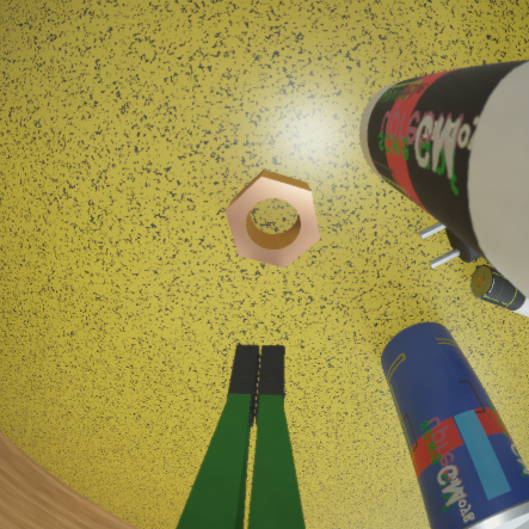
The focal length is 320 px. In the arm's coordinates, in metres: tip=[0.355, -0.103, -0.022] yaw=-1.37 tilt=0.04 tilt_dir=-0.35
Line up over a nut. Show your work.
Nut: pixel (262, 240)
Where the gripper would land: (265, 284)
Error right in the image ≈ -0.001 m
Error up in the image ≈ 0.032 m
Image right, in the arm's axes = (cos(yaw), sin(yaw)) = (cos(-1.37), sin(-1.37)) = (0.199, -0.980)
Image up, in the arm's axes = (-sin(yaw), cos(yaw)) = (0.980, 0.199)
Move = error right * image right + error up * image up = -0.001 * (0.199, -0.980) + 0.032 * (0.980, 0.199) = (0.031, 0.007) m
New position = tip + move = (0.355, -0.103) + (0.031, 0.007) = (0.386, -0.096) m
Length of the move = sqrt(0.031^2 + 0.007^2) = 0.032 m
Lined up before the move (within 0.02 m)? 0.032 >= 0.02, so no
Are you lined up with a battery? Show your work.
Battery: pixel (502, 293)
Where the gripper would land: (265, 284)
Error right in the image ≈ 0.139 m
Error up in the image ≈ 0.007 m (measured parallel to the ground, though from here the point appears below the landing spot)
Image right, in the arm's axes = (cos(yaw), sin(yaw)) = (cos(-1.37), sin(-1.37)) = (0.199, -0.980)
Image up, in the arm's axes = (-sin(yaw), cos(yaw)) = (0.980, 0.199)
Move = error right * image right + error up * image up = 0.139 * (0.199, -0.980) + 0.007 * (0.980, 0.199) = (0.035, -0.135) m
New position = tip + move = (0.355, -0.103) + (0.035, -0.135) = (0.390, -0.238) m
Length of the move = sqrt(0.035^2 + (-0.135)^2) = 0.139 m
Lined up (within 0.02 m)? 0.139 >= 0.02, so no
